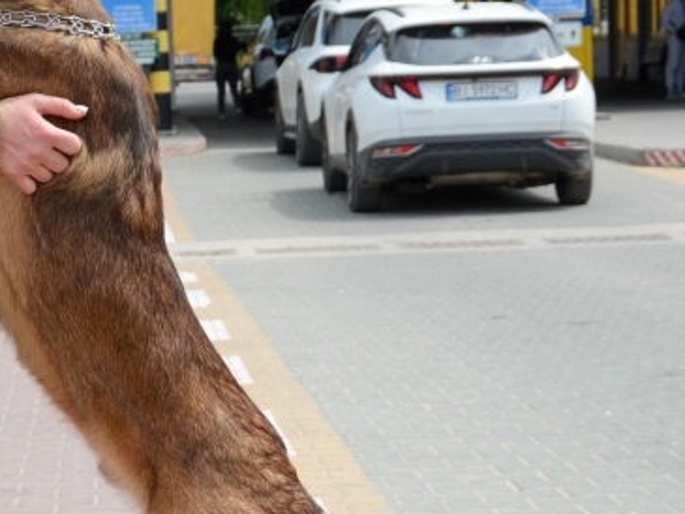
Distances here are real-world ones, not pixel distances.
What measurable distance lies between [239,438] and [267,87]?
29748 millimetres

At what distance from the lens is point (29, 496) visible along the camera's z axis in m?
6.66

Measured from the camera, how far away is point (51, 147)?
2.93 meters

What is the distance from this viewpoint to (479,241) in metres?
14.6

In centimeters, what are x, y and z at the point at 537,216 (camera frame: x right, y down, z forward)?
(160, -33, 1639)

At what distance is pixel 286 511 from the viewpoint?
10.4ft

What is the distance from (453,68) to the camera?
1631 cm

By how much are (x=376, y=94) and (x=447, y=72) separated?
0.62 m

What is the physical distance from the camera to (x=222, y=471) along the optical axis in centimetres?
310

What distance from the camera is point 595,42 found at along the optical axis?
48.4 meters

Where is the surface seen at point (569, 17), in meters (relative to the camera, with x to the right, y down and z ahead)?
(2.98, -3.19, 26.35)

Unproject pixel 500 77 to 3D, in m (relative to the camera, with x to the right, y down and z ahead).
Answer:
(1.29, -1.49, 16.35)

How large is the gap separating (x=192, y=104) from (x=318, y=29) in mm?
19614

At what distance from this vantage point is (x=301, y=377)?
8.87 m

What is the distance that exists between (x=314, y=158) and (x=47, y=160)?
19279mm

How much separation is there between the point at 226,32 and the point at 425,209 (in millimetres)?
20036

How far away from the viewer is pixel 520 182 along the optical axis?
1735 cm
